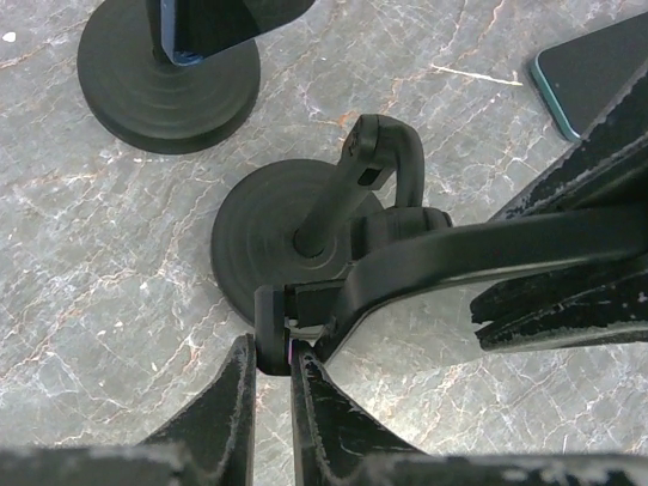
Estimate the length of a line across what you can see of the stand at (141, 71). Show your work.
True span ≈ 10.9 cm
Endpoints: (79, 44), (247, 117)
Span in pixels = sqrt((247 - 79)^2 + (117 - 44)^2) = 183 px
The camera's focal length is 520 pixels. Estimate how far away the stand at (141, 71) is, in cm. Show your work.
Distance from the camera = focal length * true span / span in pixels = 520 * 10.9 / 183 = 31.0 cm
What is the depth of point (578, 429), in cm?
32.9
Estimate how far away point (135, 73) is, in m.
0.31
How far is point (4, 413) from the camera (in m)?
0.28
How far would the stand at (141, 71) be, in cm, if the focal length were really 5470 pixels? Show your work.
Distance from the camera = focal length * true span / span in pixels = 5470 * 10.9 / 183 = 325.8 cm
